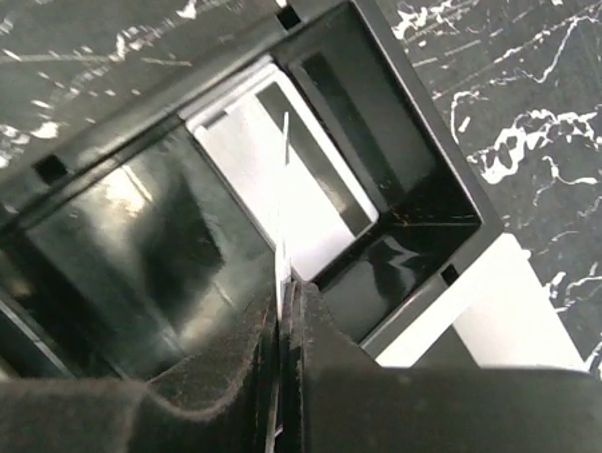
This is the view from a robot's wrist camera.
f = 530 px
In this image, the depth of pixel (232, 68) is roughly 0.169 meters.
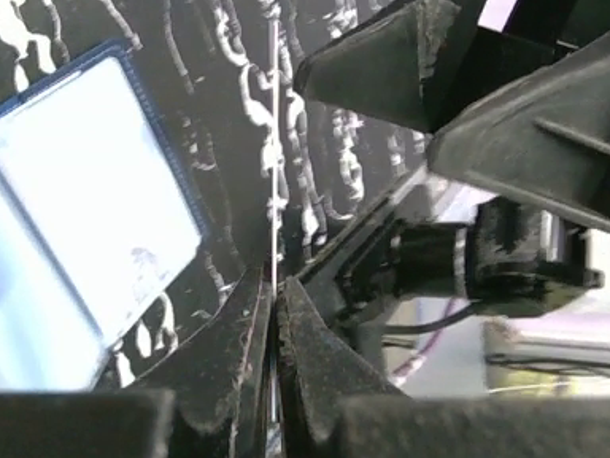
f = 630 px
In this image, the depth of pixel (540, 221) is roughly 0.450 meters.
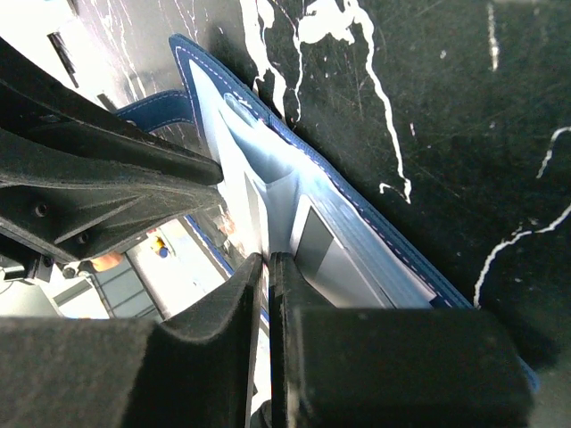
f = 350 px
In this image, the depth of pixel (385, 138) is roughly 0.083 meters.
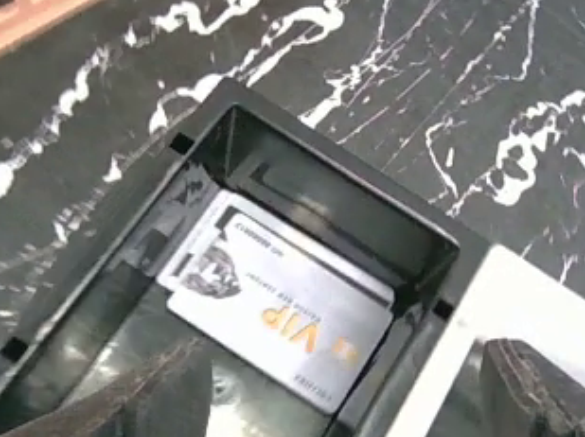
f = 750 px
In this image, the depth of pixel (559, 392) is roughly 0.105 meters.
